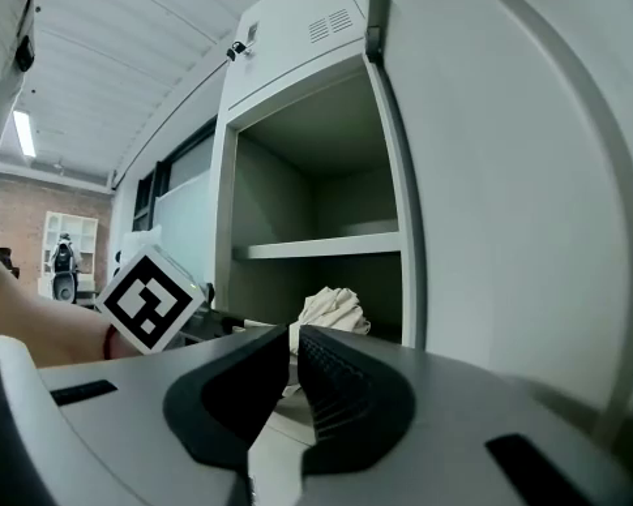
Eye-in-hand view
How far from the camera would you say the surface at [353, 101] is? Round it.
about 23 centimetres

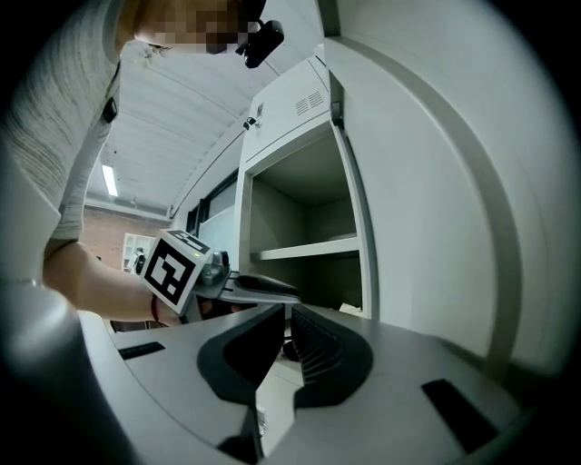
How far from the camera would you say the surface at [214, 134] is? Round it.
about 138 centimetres

